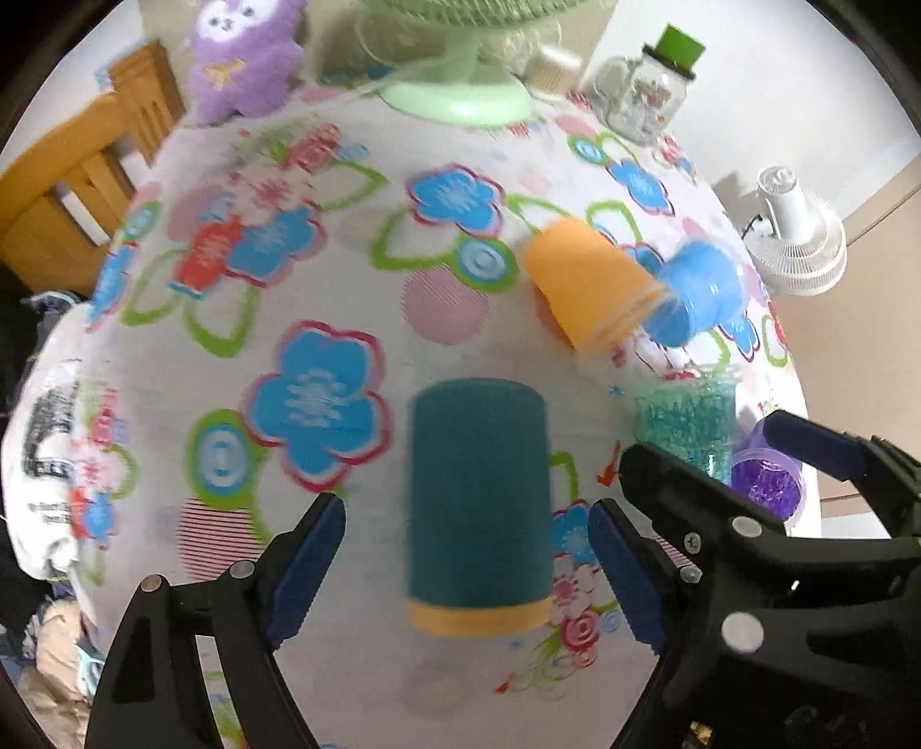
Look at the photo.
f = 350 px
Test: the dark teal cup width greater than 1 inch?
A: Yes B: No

A

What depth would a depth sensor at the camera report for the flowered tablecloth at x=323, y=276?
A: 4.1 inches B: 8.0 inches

B

